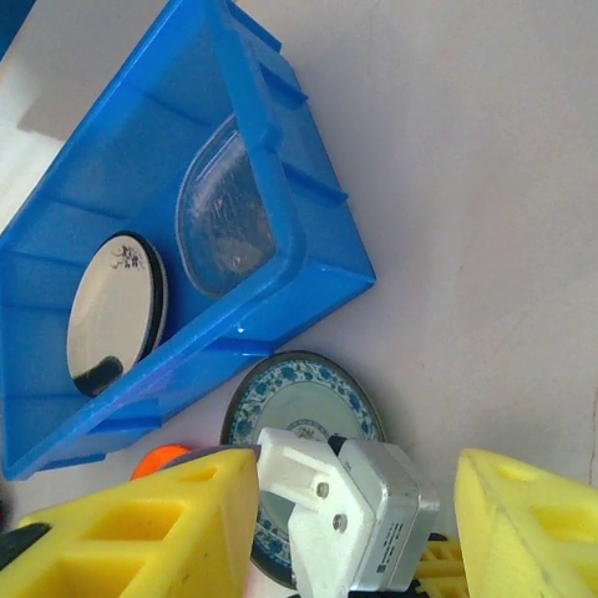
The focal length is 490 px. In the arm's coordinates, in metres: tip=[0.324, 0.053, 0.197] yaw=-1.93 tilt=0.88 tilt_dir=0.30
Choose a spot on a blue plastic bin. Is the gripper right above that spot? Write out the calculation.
Blue plastic bin: at (207, 65)
Spot straight below the gripper: (578, 426)
Gap right in the picture ≈ -0.236 m
Gap up in the picture ≈ 0.265 m
Picture right, in the arm's axes = (cos(yaw), sin(yaw)) = (cos(-1.93), sin(-1.93)) = (-0.352, -0.936)
Picture up, in the arm's axes = (-sin(yaw), cos(yaw)) = (0.936, -0.352)
Move = gap right × picture right + gap up × picture up = -0.236 × (-0.352, -0.936) + 0.265 × (0.936, -0.352) = (0.331, 0.128) m
New position = tip + move = (0.324, 0.053) + (0.331, 0.128) = (0.655, 0.181) m
Length of the move = √(0.331² + 0.128²) = 0.355 m
Lined up (within 0.02 m)? 0.355 ≥ 0.02, so no
